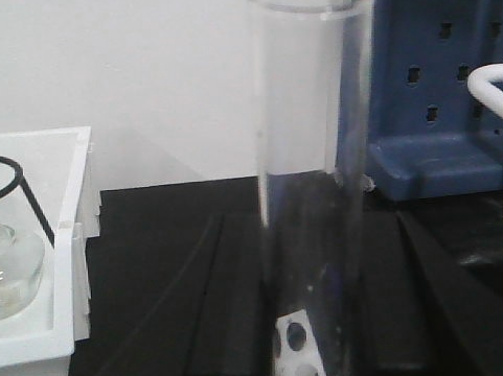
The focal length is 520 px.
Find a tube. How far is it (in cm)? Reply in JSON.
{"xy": [311, 20], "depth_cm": 8.1}
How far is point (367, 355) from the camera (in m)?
0.076
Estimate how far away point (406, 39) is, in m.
0.628
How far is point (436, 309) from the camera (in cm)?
8.0
